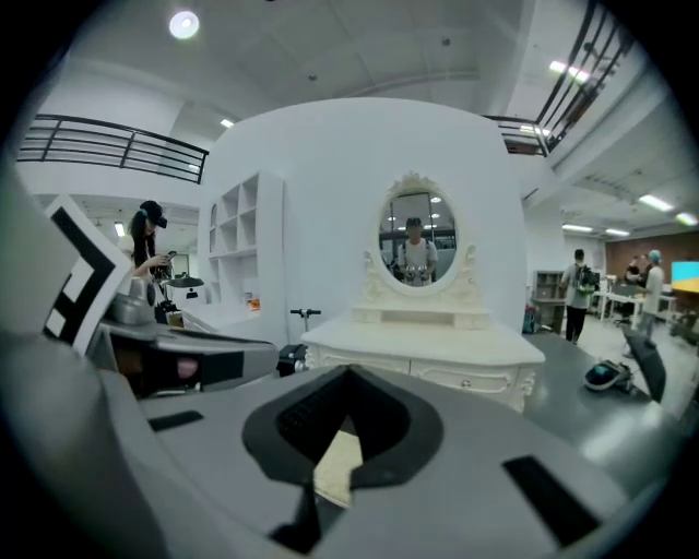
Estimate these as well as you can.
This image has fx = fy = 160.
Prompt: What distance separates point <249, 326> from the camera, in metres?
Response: about 1.028 m

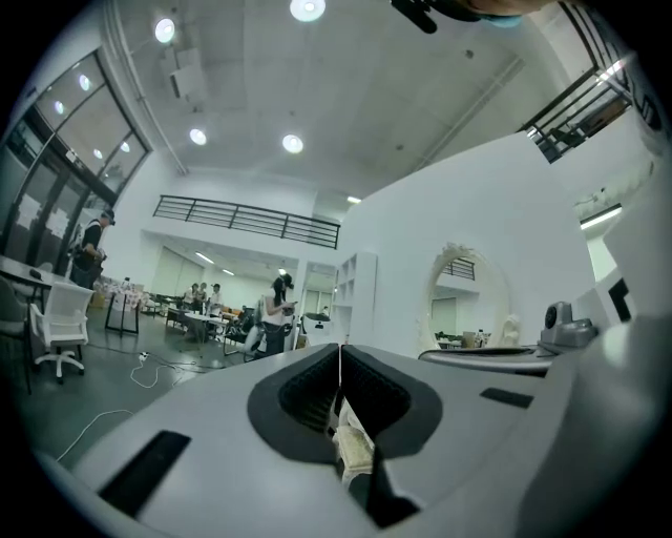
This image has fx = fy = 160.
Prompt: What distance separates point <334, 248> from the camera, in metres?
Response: about 4.353 m

